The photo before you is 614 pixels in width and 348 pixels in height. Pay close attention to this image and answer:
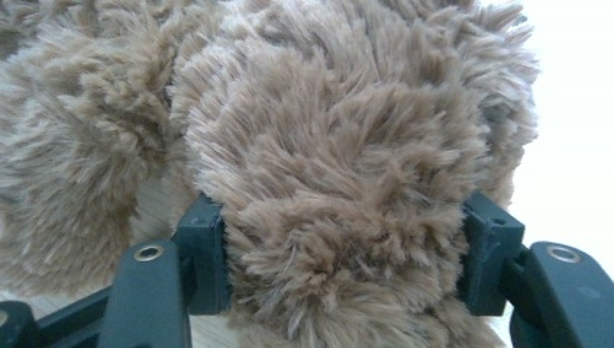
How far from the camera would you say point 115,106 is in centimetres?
9.6

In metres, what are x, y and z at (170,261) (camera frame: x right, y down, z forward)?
(-0.028, 0.018, 0.065)

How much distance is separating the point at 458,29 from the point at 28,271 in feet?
0.52

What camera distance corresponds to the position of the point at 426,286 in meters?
0.07

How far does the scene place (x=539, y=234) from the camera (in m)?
0.14

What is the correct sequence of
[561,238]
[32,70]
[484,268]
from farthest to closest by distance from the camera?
[561,238]
[32,70]
[484,268]

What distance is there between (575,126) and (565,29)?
0.497ft

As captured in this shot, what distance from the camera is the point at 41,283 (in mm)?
114

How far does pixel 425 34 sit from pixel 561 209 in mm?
132

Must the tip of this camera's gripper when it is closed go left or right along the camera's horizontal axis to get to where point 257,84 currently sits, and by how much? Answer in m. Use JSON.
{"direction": "left", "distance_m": 0.022}

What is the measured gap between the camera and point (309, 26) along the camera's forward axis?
8.2cm

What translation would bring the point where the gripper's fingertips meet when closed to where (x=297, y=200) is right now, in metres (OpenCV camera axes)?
(-0.011, 0.000, -0.037)

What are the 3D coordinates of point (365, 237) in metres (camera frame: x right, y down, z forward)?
(0.014, 0.015, 0.074)

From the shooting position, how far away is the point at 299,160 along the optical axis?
7.7 centimetres

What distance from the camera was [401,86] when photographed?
0.253ft

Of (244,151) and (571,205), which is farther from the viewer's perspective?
(571,205)

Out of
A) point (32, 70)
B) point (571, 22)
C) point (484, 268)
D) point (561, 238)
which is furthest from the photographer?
point (571, 22)

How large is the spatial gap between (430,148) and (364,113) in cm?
1.8

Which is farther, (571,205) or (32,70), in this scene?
(571,205)

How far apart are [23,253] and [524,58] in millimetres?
168

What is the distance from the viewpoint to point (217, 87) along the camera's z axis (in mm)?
87

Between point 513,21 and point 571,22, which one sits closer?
point 513,21

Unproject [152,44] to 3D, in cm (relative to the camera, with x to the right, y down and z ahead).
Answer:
(-4.8, -4.1, 9.9)

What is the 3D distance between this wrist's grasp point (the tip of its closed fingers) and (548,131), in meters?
0.16

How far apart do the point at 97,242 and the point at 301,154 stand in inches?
3.84

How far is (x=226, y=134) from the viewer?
8.3 cm

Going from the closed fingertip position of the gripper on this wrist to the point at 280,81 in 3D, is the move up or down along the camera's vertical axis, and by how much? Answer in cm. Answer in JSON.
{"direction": "up", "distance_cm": 3.0}
